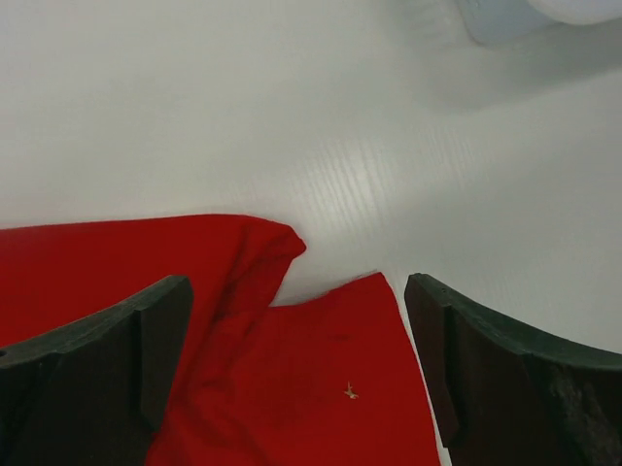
Operator: Looking at this photo, what's the depth of the red cloth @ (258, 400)? A rough figure will do. Don't use digits.
Robot: twenty-six centimetres
Operator: can u tell if the red cloth is left or right of gripper
Robot: left
